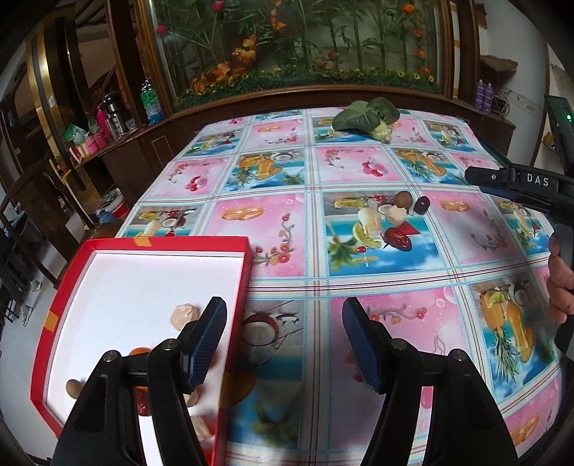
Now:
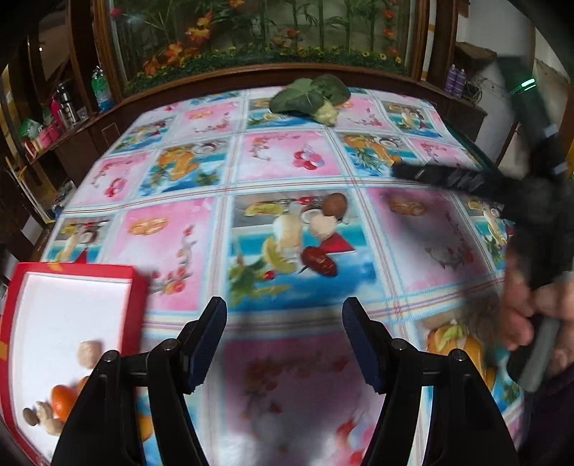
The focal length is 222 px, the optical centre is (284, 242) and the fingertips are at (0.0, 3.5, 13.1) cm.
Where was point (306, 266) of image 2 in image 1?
[387, 243]
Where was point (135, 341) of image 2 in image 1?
[243, 303]
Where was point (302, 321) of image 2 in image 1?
[390, 281]
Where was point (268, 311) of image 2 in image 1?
[363, 275]
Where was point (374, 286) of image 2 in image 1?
[437, 258]
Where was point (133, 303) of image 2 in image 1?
[245, 271]
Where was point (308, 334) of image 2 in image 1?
[396, 291]
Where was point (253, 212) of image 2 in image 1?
[341, 205]
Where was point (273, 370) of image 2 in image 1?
[373, 317]
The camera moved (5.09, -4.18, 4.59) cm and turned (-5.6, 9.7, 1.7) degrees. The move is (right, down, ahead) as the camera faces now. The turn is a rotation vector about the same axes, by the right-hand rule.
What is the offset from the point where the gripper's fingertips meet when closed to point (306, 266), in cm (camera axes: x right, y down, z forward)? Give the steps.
In image 1: (387, 243)
Lens distortion: small
Without the rotation = (387, 243) rotated by (5.6, -9.7, -1.7) degrees = (344, 219)
Shift in y = 219 − 266 = -47 px
Pixels from centre = 219 − 242 = -23 px
Depth = (focal length × move down − pixels from centre × move ahead) / shift = (222 × (-4.18) − (-23) × 4.59) / (-47) = (-927.96 − (-105.57)) / (-47) = -822.39 / (-47) = 17.5 cm
Right of the camera = (x − centre x) × depth / focal length = (306 − 284) × 17.5 / 222 = 1.7 cm
Down from the camera = (y − centre y) × depth / focal length = (266 − 242) × 17.5 / 222 = 1.9 cm
From the fingertips = (right, down, depth) − fingertips = (1.7, 1.9, 17.5) − (0.0, 3.5, 13.1) = (1.7, -1.6, 4.4) cm
If I closed now, would that point be between the fingertips? no
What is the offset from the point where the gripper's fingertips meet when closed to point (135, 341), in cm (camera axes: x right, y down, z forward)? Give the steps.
In image 1: (243, 303)
Lens distortion: too large to triangulate
Estimated depth ≈ 12.8 cm
Right of the camera ≈ -11.4 cm
Down from the camera ≈ 7.5 cm
From the fingertips = (right, down, depth) − fingertips = (-11.4, 7.5, 12.8) − (0.0, 3.5, 13.1) = (-11.4, 4.0, -0.3) cm
If I closed now, would that point be between the fingertips? no
